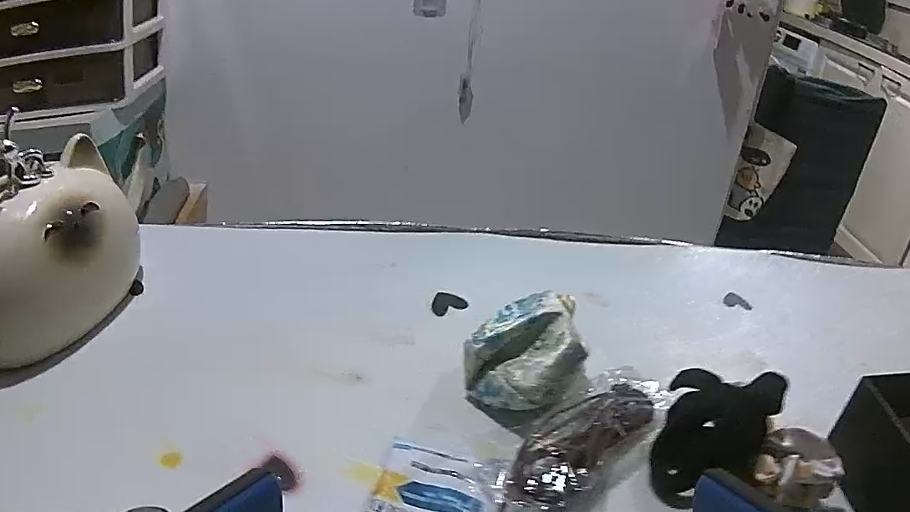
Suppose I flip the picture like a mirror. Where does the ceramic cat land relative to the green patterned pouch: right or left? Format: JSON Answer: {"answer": "right"}
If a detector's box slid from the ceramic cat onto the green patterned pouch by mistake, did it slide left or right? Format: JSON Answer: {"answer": "right"}
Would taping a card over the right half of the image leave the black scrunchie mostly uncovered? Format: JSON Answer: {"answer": "no"}
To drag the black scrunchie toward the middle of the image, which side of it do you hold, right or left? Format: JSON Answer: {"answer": "left"}
